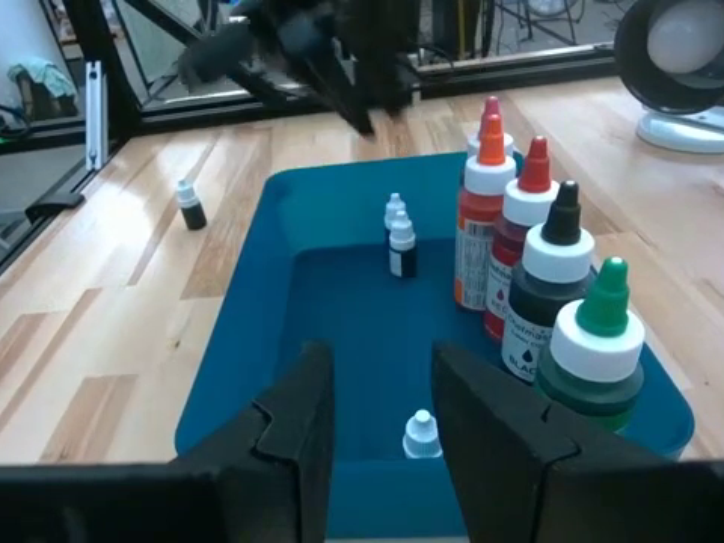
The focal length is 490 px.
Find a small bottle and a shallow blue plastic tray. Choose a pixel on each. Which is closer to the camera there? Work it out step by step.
Small bottle: at (192, 211), depth ≈ 44.9 cm
Shallow blue plastic tray: at (315, 291), depth ≈ 36.0 cm
Compare the depths: 36.0 < 44.9
Closer: shallow blue plastic tray
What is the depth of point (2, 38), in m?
3.39
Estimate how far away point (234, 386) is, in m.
0.24
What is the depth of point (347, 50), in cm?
30.5
